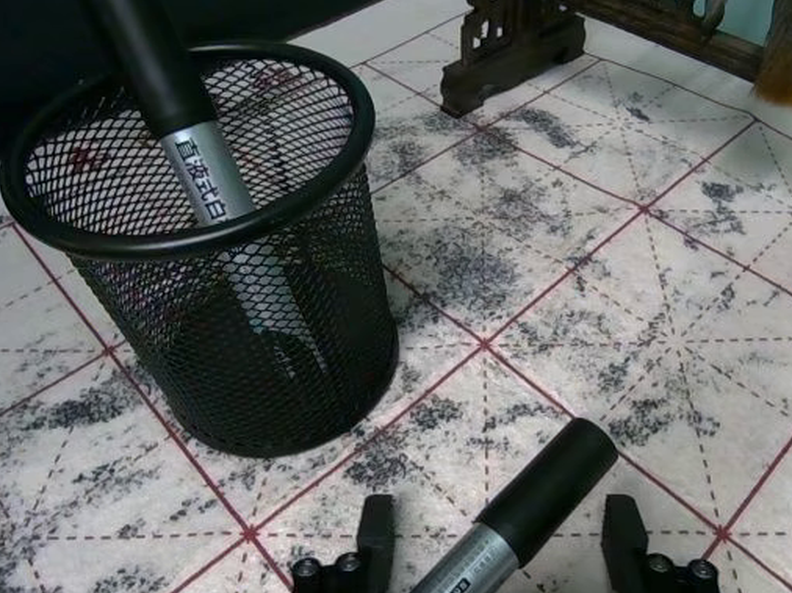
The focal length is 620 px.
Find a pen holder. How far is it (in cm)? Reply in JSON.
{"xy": [277, 377], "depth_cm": 17.4}
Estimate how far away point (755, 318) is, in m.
0.233
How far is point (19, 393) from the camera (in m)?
0.218
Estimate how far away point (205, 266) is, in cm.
13.5
